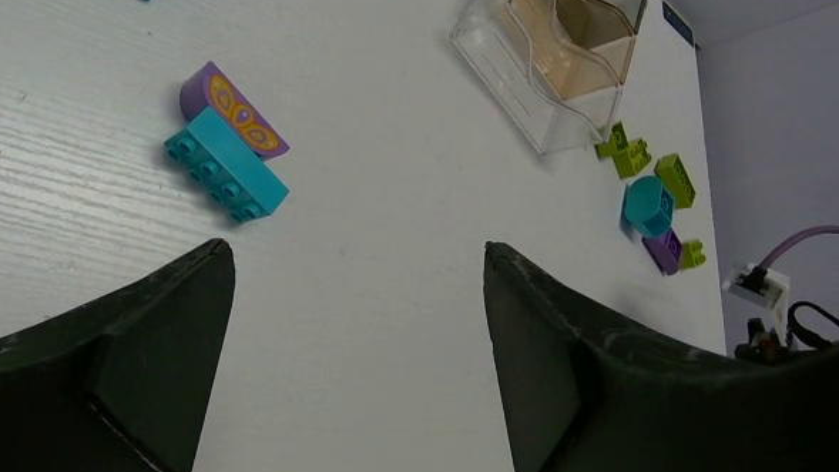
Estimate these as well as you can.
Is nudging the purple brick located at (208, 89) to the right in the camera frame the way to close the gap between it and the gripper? yes
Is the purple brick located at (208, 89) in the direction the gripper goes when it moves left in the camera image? yes
